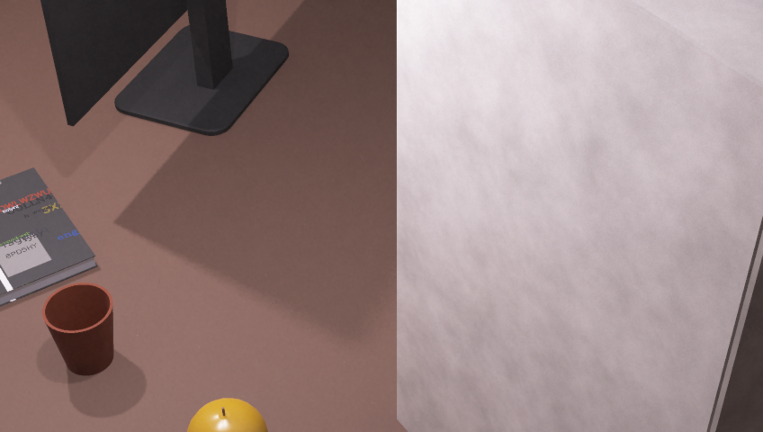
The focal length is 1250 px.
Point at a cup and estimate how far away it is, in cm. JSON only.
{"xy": [77, 315], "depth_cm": 132.3}
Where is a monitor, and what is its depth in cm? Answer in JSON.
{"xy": [172, 75], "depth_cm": 170.1}
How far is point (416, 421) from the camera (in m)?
1.23
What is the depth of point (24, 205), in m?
1.49
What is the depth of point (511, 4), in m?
0.82
